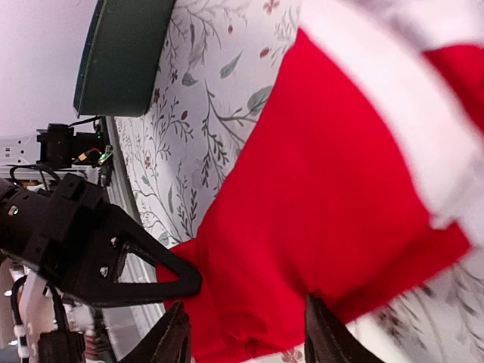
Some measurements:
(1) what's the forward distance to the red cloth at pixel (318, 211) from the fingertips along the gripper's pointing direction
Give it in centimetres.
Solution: Around 3.0 centimetres
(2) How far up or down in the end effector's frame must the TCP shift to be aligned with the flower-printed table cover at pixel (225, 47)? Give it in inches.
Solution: 4.0 inches up
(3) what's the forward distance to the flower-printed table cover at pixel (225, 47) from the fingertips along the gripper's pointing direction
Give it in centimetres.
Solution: Around 13.8 centimetres
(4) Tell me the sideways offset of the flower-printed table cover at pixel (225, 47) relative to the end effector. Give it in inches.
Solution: 0.5 inches to the left
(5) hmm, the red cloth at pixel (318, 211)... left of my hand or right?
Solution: Right
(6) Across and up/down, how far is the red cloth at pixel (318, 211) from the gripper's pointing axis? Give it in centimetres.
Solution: 3.2 centimetres to the right and 2.9 centimetres up
